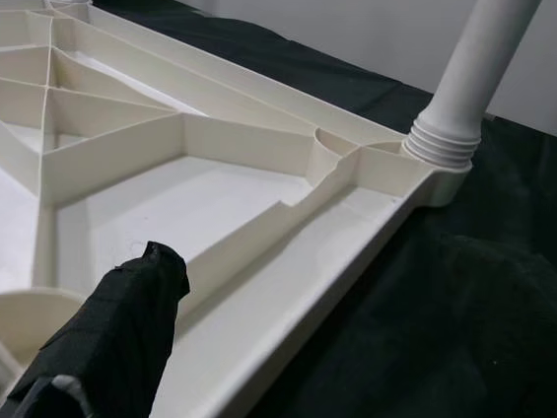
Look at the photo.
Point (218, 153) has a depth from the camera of 30.0 cm.
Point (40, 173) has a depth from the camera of 22.3 cm.
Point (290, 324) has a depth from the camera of 15.5 cm.
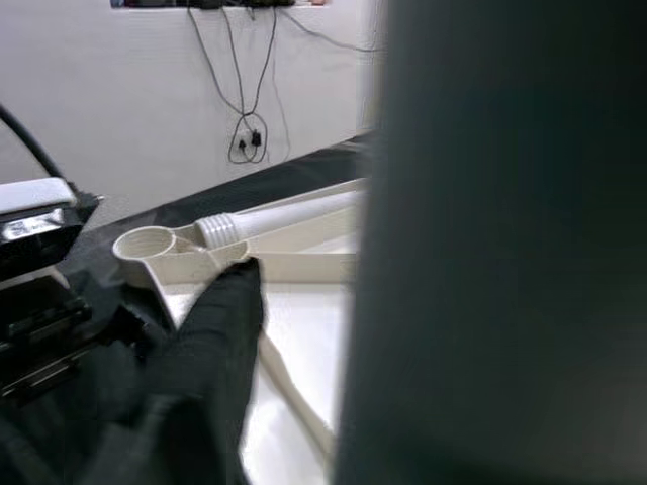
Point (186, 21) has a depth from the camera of 86.0 cm.
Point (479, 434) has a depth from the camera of 4.0 cm.
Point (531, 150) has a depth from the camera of 2.9 cm.
